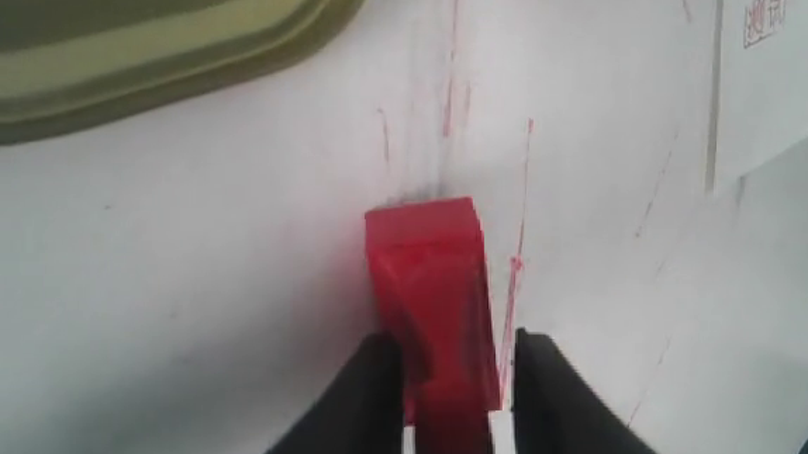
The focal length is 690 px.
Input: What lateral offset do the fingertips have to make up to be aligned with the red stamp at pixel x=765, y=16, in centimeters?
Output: Right by 12.0 cm
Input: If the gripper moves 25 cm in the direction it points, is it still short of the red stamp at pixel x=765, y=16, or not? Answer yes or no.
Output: No
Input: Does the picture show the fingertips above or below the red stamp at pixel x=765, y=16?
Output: Below
